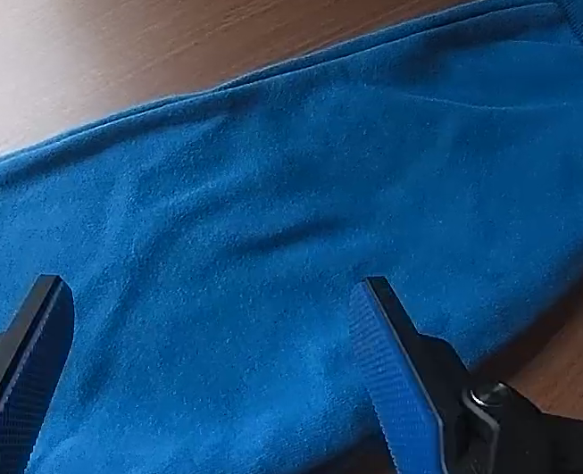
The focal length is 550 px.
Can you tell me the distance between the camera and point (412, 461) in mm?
81

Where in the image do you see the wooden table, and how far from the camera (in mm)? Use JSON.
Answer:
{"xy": [56, 23], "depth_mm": 262}

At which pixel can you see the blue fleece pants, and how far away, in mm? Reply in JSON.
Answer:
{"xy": [217, 184], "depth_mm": 189}

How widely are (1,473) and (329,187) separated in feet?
0.466

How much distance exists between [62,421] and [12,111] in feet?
0.508

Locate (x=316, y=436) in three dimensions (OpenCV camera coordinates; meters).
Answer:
(0.008, 0.056, 0.147)

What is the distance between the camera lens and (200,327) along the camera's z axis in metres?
0.168

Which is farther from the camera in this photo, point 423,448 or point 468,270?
point 468,270

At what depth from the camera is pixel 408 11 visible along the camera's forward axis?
0.820ft

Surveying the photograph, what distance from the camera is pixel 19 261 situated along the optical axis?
177 mm

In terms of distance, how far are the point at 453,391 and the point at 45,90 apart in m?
0.230

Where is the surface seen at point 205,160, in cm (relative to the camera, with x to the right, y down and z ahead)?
(-3.1, -2.7, 19.3)

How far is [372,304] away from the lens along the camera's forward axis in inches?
4.22

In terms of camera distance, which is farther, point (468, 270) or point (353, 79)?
point (353, 79)

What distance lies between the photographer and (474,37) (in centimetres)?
21.0

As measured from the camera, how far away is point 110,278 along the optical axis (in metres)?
0.174

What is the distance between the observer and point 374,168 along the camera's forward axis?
19.0cm

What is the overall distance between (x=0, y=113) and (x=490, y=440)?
0.247 meters

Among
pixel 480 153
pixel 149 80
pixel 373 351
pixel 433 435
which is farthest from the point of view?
pixel 149 80
